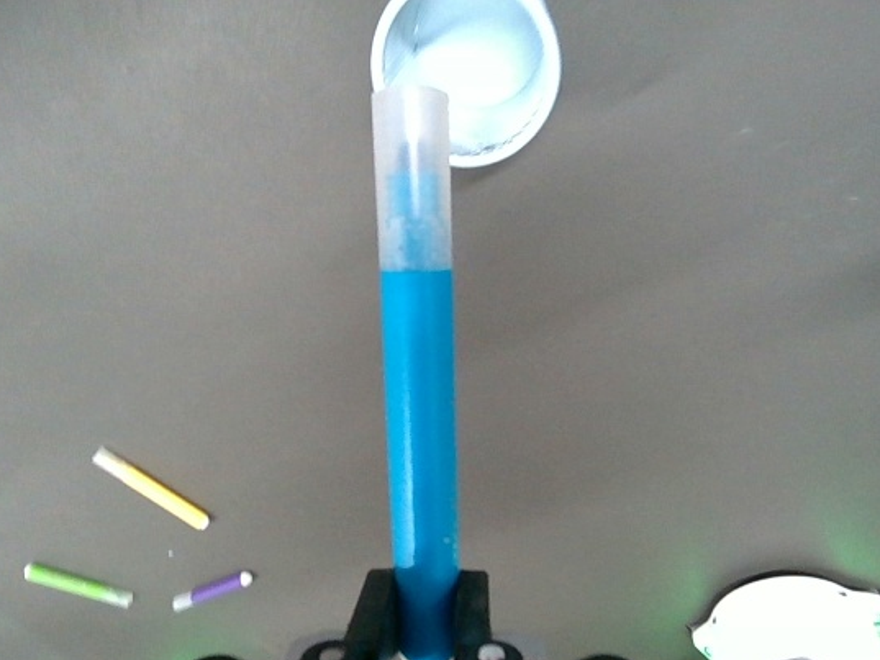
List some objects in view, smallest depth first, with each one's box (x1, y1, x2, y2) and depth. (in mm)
- yellow marker: [92, 447, 210, 531]; 653 mm
- purple marker: [172, 570, 254, 613]; 745 mm
- green marker: [25, 563, 133, 609]; 798 mm

